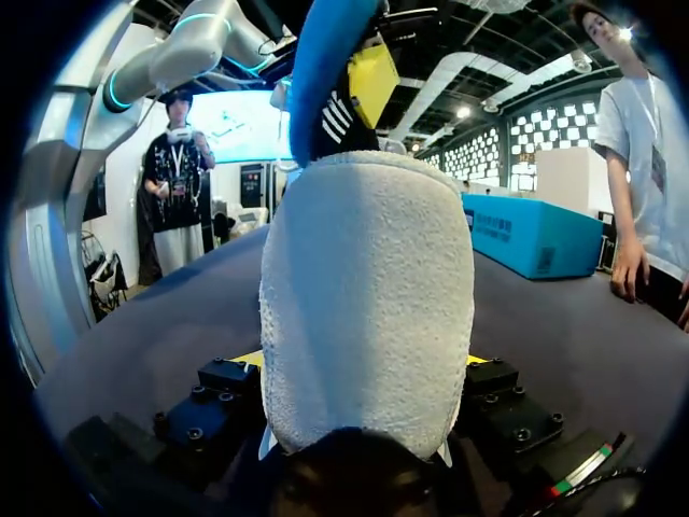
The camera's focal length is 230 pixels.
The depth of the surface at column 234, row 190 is 3924 mm.
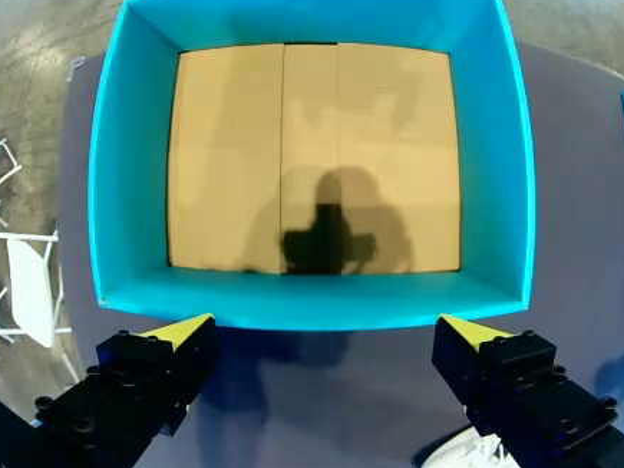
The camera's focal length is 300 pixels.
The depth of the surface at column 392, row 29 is 276 mm.
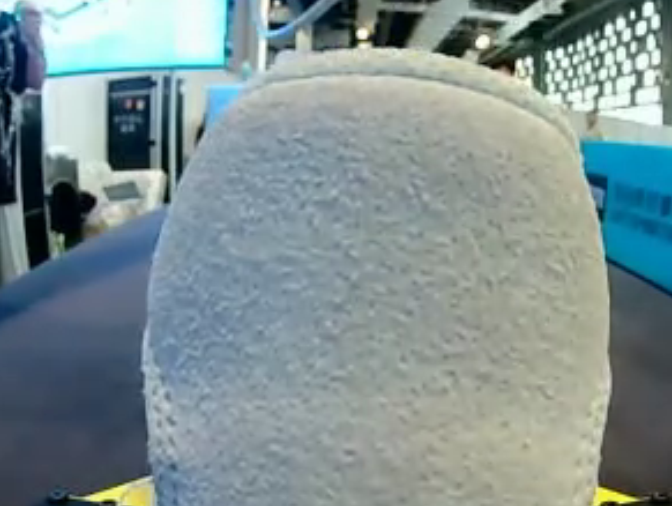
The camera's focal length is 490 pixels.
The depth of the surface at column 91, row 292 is 372 mm.
